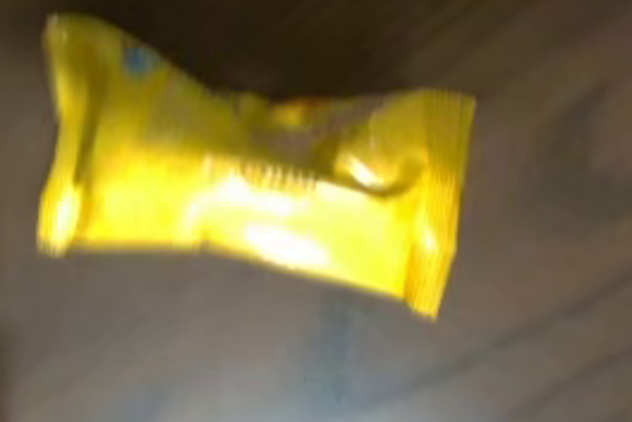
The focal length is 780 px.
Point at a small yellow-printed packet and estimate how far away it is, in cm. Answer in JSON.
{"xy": [312, 185], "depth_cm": 20.0}
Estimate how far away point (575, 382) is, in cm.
24.0
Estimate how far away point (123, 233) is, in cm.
22.3
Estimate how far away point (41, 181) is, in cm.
23.9
